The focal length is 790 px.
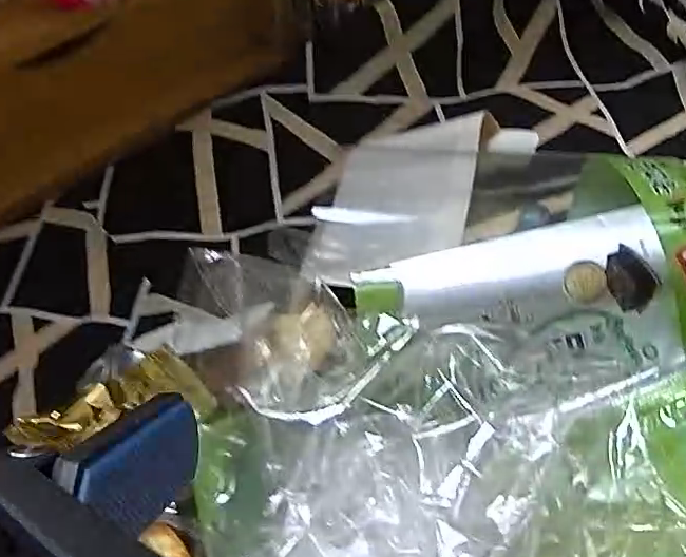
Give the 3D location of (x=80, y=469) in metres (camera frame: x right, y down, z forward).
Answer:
(-0.034, 0.025, 0.095)

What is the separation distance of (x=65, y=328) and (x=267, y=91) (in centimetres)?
15.5

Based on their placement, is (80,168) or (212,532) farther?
(80,168)

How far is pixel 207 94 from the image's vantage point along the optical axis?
39.9 cm

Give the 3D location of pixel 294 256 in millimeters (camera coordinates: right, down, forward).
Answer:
(-21, -9, 337)

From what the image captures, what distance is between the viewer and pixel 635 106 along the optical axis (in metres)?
0.384

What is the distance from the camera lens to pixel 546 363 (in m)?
0.256

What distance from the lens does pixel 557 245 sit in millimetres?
255

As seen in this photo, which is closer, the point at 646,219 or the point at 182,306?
the point at 646,219

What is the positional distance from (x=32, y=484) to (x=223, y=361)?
7.62 inches

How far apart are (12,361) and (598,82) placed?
326 millimetres

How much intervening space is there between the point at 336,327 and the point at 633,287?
0.111 metres

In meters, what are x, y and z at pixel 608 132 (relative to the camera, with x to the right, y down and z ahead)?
(0.132, -0.073, 0.373)

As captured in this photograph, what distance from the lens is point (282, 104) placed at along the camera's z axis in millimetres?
386

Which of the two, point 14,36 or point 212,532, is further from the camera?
point 14,36

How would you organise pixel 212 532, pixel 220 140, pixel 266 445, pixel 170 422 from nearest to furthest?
pixel 170 422 → pixel 212 532 → pixel 266 445 → pixel 220 140

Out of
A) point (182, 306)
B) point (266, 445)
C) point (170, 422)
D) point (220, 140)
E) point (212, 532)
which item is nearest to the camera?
point (170, 422)

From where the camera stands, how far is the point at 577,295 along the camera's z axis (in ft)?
0.820

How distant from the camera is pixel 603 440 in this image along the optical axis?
0.739 feet

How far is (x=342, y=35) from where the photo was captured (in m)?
0.399

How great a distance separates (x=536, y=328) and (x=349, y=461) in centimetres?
7.6

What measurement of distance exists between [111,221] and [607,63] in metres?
0.277

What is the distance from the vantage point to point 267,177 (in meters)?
0.370
